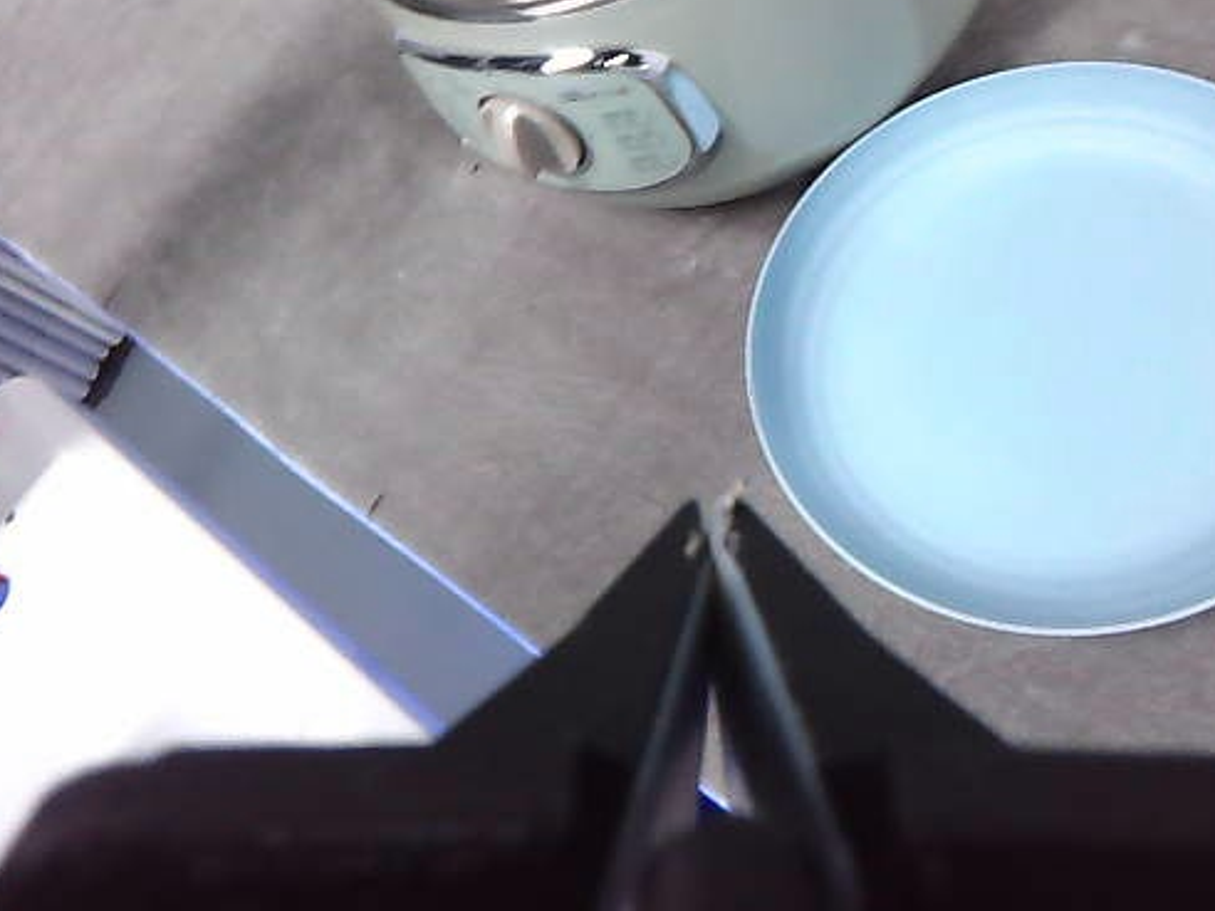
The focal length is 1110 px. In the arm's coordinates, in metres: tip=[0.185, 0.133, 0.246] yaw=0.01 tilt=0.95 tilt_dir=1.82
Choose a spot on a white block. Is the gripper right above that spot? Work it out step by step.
White block: at (100, 615)
Where the gripper would land: (964, 798)
Error right in the image ≈ -0.357 m
Error up in the image ≈ 0.087 m
Image right, in the arm's axes = (cos(yaw), sin(yaw)) = (cos(0.01), sin(0.01)) = (1.000, 0.010)
Image up, in the arm's axes = (-sin(yaw), cos(yaw)) = (-0.010, 1.000)
Move = error right × image right + error up × image up = -0.357 × (1.000, 0.010) + 0.087 × (-0.010, 1.000) = (-0.358, 0.083) m
Target = tip + move = (0.185, 0.133) + (-0.358, 0.083) = (-0.173, 0.216) m
Length of the move = √((-0.358)² + 0.083²) = 0.367 m
Lined up (within 0.02 m)? 0.367 ≥ 0.02, so no
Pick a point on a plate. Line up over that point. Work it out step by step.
Plate: at (1075, 345)
Where the gripper would land: (964, 798)
Error right in the image ≈ 0.052 m
Error up in the image ≈ 0.135 m
Image right, in the arm's axes = (cos(yaw), sin(yaw)) = (cos(0.01), sin(0.01)) = (1.000, 0.010)
Image up, in the arm's axes = (-sin(yaw), cos(yaw)) = (-0.010, 1.000)
Move = error right × image right + error up × image up = 0.052 × (1.000, 0.010) + 0.135 × (-0.010, 1.000) = (0.051, 0.136) m
Target = tip + move = (0.185, 0.133) + (0.051, 0.136) = (0.236, 0.269) m
Length of the move = √(0.051² + 0.136²) = 0.145 m
Already lined up (within 0.02 m)? 0.145 ≥ 0.02, so no
